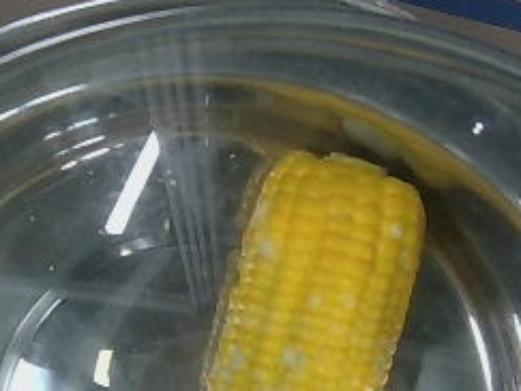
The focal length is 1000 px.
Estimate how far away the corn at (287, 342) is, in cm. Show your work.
Real span ~ 4.8 cm
Edges: (218, 323), (389, 370)
Span in pixels = sqrt((389 - 218)**2 + (370 - 323)**2) = 177 px
Distance from the camera = focal length * real span / span in pixels = 1000 * 4.8 / 177 = 27.1 cm
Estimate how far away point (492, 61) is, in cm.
19.4
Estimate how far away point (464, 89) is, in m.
0.20
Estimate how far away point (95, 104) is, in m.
0.21
